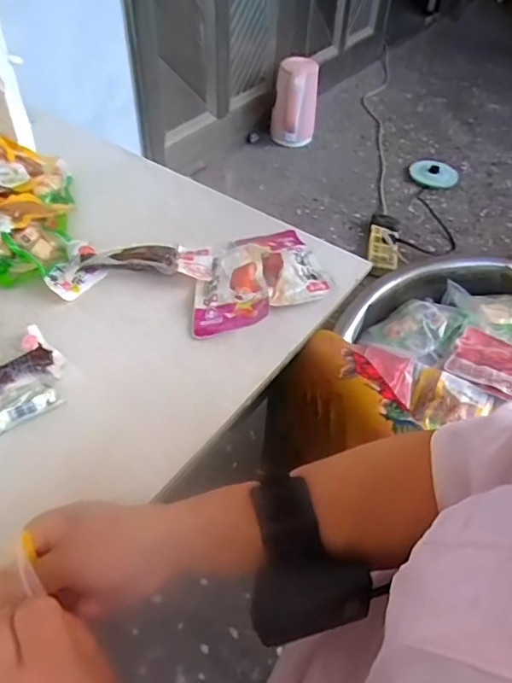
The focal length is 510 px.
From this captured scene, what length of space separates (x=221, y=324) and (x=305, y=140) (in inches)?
56.25

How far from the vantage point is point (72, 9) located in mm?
1050

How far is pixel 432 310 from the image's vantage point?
3.202ft

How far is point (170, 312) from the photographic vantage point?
1.796 feet

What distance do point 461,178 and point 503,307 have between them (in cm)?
83.1

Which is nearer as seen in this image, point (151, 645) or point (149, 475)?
point (149, 475)

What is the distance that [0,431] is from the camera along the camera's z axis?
1.424 ft

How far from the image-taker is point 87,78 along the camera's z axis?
1.137m

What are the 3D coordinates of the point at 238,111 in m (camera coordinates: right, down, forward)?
(-0.056, -0.740, 1.643)

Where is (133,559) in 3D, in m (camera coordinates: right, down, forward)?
(-0.075, 0.134, 0.314)

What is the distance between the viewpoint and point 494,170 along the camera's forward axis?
171.6cm

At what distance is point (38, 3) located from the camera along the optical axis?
100.4 cm

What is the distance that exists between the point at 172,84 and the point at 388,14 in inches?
53.49

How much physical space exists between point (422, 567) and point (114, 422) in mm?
296

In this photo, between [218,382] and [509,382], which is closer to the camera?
[218,382]

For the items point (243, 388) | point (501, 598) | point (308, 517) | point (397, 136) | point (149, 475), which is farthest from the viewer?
point (397, 136)

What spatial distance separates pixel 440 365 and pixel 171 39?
107.7cm

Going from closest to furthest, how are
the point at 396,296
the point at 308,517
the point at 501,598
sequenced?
the point at 501,598 < the point at 308,517 < the point at 396,296

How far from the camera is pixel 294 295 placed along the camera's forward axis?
0.554 metres

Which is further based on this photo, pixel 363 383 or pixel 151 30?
pixel 151 30

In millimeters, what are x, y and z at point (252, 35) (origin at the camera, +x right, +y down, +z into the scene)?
(-12, -942, 1573)

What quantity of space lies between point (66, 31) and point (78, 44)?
0.112ft

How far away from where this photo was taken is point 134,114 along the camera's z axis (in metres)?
1.275
